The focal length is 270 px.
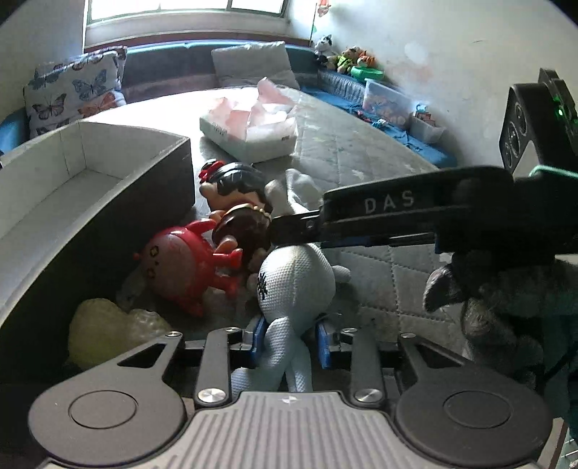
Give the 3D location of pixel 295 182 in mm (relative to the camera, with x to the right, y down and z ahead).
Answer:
(4, -64, 231)

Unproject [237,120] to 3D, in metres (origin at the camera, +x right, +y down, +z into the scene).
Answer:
(-0.063, -0.155, 0.280)

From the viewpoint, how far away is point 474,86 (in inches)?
48.64

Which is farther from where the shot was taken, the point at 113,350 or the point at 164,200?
the point at 164,200

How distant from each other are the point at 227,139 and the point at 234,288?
0.209 m

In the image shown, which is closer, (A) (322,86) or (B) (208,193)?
(B) (208,193)

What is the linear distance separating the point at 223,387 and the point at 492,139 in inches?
80.03

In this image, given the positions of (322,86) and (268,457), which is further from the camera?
(322,86)

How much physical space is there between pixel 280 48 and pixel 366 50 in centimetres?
74.1

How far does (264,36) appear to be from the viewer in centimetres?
185.9

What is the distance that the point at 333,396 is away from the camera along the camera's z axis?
6.2 cm

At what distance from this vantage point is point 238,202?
0.637 ft

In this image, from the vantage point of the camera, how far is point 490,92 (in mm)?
1167

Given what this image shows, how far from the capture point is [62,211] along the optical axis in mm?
199

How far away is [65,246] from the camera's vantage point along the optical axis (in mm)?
106

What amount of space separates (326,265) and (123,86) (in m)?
1.825

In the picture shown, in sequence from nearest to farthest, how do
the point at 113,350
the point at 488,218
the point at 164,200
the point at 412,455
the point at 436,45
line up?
the point at 412,455
the point at 488,218
the point at 113,350
the point at 164,200
the point at 436,45

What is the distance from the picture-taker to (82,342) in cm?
10.3

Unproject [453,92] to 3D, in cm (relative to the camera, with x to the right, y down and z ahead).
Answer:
(114.1, -113.9, 138.3)

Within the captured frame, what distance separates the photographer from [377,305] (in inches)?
7.95

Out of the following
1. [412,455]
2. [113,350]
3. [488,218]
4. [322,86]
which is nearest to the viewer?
[412,455]

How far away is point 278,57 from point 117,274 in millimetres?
2028

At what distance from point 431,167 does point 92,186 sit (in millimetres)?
531
